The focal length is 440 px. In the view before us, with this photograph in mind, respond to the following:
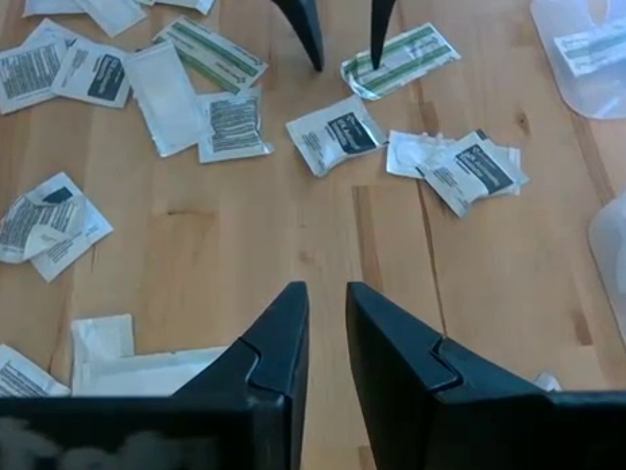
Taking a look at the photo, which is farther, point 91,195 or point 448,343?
point 91,195

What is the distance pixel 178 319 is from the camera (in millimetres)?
257

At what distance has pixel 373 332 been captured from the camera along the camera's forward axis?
3.33 inches

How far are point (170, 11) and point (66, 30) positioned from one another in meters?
0.08

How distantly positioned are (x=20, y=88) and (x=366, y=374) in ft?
1.10

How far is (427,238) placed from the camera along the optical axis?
283 millimetres

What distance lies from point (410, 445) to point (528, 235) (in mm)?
252

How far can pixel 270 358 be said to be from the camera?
0.222 feet

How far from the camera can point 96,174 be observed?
28.6 cm

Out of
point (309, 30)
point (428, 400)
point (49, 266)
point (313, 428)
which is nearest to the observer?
point (428, 400)

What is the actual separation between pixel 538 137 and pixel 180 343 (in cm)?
27.8

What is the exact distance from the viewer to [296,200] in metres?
0.29

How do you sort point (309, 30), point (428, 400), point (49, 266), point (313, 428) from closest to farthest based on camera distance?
point (428, 400), point (313, 428), point (49, 266), point (309, 30)

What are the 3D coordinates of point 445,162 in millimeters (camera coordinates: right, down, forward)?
(89, -49, 300)

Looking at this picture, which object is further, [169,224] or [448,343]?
[169,224]

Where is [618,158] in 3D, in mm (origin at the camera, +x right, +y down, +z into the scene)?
(212, -53, 311)

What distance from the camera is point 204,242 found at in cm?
27.4

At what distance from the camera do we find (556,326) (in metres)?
0.27

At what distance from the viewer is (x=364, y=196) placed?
0.29m

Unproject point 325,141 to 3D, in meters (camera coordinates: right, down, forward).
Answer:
(0.008, -0.064, 0.301)

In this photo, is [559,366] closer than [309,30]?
Yes

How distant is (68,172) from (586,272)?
0.34 meters

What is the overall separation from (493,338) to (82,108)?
12.27 inches
